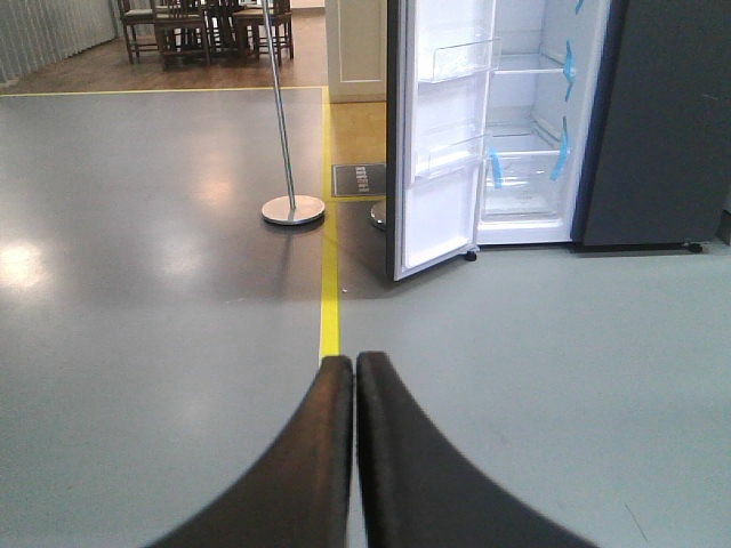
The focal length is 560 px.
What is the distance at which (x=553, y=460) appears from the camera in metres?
1.215

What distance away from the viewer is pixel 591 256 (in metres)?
1.991

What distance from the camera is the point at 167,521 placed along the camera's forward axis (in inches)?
44.19

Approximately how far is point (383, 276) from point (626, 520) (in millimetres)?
1022

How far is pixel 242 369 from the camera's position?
152.2 cm

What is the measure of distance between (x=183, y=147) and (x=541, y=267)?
2261mm

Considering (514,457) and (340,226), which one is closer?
(514,457)

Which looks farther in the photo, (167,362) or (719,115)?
(719,115)

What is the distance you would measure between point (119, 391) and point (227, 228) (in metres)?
0.960

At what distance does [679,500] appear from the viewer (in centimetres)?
111.8

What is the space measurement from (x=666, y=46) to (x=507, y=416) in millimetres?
1196

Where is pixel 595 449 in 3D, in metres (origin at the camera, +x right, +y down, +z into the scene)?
(0.533, 0.435, 1.240)

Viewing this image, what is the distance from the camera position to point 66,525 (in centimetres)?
112.1

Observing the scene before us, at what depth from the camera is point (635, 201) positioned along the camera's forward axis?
1.911 m

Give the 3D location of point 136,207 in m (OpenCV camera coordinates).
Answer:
(-0.966, -0.194, 2.552)

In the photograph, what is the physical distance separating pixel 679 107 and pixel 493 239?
0.704m

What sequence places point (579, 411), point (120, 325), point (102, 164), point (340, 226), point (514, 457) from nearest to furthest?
point (514, 457) < point (579, 411) < point (120, 325) < point (340, 226) < point (102, 164)

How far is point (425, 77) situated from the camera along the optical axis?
4.934ft

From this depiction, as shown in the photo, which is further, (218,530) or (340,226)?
(340,226)

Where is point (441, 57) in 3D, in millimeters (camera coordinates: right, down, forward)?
(237, -506, 1485)

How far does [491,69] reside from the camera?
1.655 meters

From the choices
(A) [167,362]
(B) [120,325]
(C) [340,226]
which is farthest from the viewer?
(C) [340,226]

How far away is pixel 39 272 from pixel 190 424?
3.531ft
